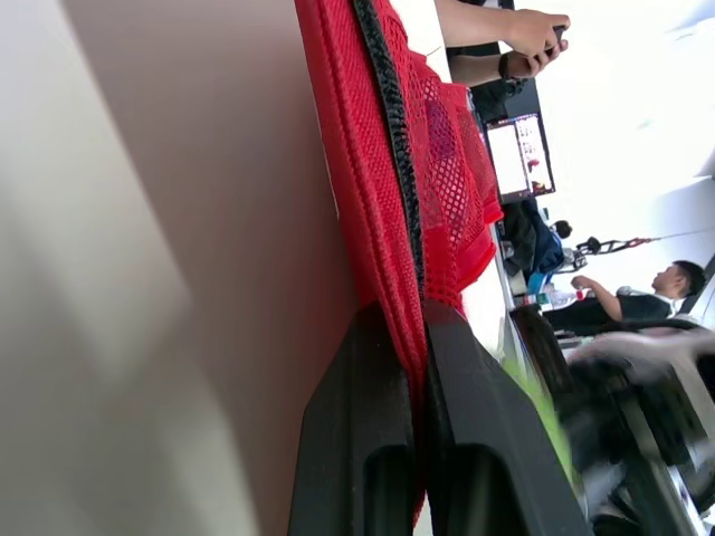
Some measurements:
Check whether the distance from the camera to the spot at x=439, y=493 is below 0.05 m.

No.

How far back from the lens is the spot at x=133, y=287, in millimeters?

75 mm, roughly.

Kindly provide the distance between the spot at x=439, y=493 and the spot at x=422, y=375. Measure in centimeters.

It's about 1.7 cm.

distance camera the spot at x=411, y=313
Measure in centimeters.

I'd say 6.9 cm.

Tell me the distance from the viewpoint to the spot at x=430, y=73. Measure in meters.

0.138 m.

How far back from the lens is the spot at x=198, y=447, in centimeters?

Maybe 7.5 cm.

